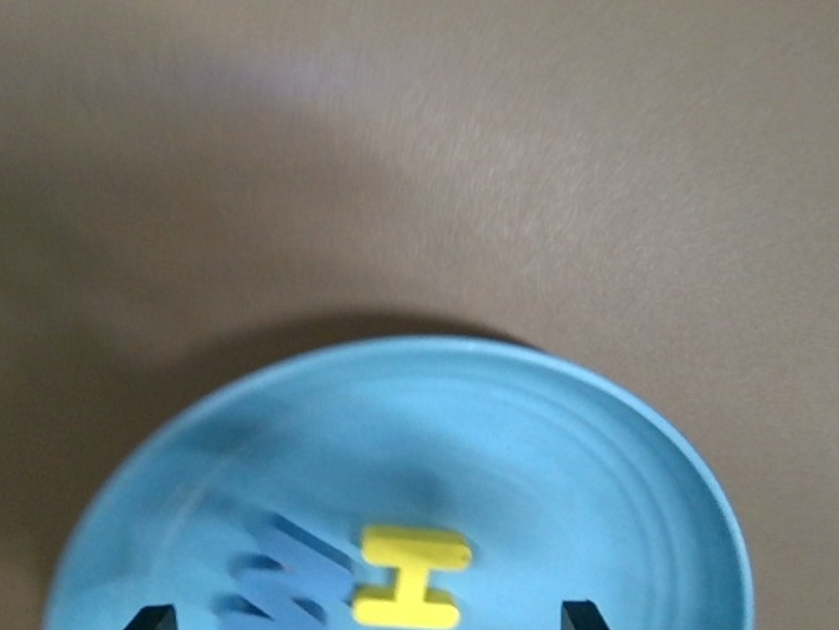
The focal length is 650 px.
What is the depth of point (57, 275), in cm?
16.1
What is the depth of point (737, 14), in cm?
16.1
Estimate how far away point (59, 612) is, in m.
0.162
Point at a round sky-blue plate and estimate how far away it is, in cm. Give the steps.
Pixel: (613, 473)
Endpoints: (64, 556), (747, 556)
Size in pixels = 747 - 64 = 683 px
True size: about 17.8 cm
Depth = focal length * true size / size in pixels = 650 * 17.8 / 683 = 16.9 cm
